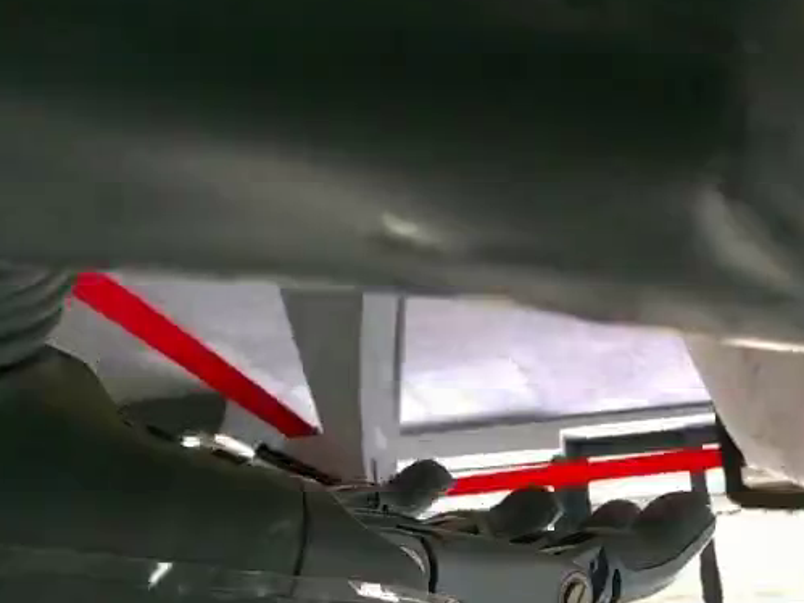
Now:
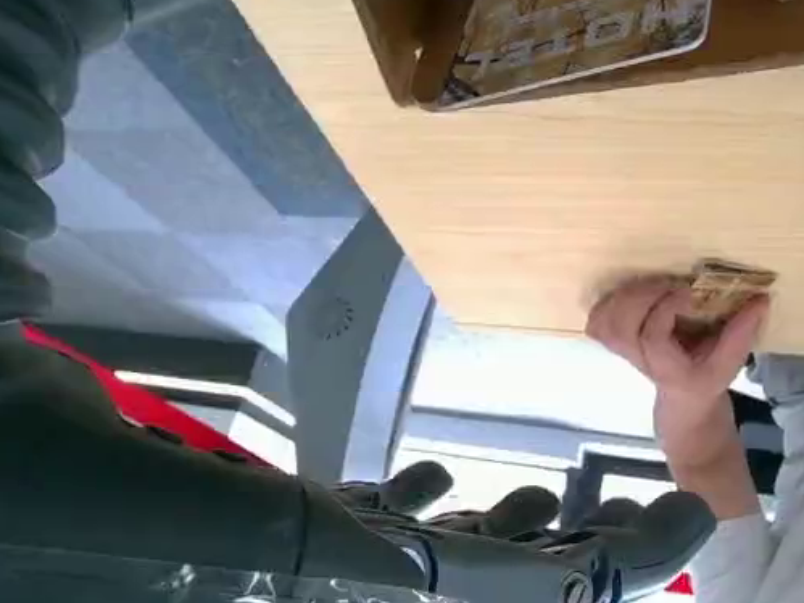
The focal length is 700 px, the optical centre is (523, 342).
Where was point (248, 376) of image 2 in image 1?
[224, 423]
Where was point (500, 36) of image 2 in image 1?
out of view
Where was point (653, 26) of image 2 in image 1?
out of view
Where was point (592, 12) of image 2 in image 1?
out of view
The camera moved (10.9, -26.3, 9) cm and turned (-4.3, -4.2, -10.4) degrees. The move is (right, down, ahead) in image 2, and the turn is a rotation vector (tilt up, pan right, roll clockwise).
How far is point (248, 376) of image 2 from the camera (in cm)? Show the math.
Same point in image 1: (224, 423)
Lens distortion: small
With the camera's turn undone = (224, 423) rotated by (4.3, 4.2, 10.4) degrees = (279, 320)
Shift in y = 320 − 376 = -56 px
Pixels from centre = 320 − 342 = -22 px
Depth = (focal length × move down − pixels from centre × move ahead) / shift = (700 × (-26.3) − (-22) × 9) / (-56) = (-18410 − (-198)) / (-56) = -18212 / (-56) = 325.2 cm
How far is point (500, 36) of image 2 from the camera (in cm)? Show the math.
Same point in image 1: out of view, so can't triangulate
Depth ≈ 14.3 cm
